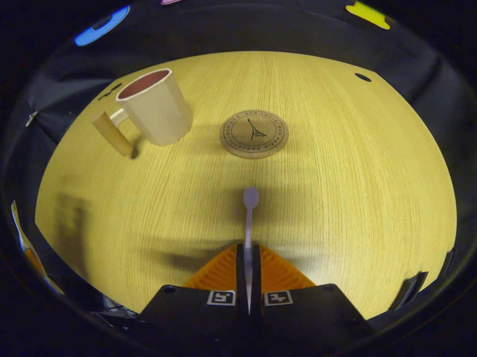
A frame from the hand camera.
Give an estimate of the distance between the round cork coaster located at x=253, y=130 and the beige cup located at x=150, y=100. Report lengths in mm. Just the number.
142

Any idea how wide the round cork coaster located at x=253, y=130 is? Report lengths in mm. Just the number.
94

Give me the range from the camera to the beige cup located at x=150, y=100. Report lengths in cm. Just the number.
14.9

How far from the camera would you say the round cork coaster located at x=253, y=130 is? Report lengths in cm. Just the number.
22.2

